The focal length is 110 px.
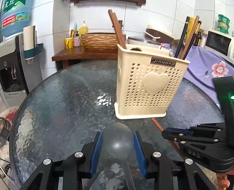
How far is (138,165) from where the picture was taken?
0.522 ft

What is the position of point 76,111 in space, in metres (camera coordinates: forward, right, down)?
(0.260, -0.102, 0.041)

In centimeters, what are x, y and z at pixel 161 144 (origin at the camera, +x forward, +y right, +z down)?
(19.6, 9.3, 10.2)

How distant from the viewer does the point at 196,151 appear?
0.086m

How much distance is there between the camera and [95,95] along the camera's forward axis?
322mm

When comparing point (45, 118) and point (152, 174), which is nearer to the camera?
point (152, 174)

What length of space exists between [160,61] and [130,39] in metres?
0.724

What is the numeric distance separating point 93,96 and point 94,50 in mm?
609

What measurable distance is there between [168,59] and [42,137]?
0.298 metres

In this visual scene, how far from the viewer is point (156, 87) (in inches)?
8.12

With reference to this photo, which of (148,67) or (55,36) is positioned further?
(55,36)

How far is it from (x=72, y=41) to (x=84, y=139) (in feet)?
3.360

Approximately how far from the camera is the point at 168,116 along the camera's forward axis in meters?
0.270

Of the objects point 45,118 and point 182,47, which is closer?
point 182,47

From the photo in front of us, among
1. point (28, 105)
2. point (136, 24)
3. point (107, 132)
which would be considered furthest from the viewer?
point (136, 24)

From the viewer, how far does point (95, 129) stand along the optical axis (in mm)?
220

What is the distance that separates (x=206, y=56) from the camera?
0.697 metres

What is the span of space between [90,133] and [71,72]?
344 mm

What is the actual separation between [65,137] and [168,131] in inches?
8.02

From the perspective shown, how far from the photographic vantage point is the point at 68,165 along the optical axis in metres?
0.060

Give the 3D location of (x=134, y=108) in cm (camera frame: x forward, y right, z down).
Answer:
(24.0, 4.0, 3.1)

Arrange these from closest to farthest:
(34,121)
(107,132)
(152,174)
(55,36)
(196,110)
1. (152,174)
2. (107,132)
3. (34,121)
4. (196,110)
5. (55,36)

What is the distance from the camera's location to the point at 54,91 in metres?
0.324
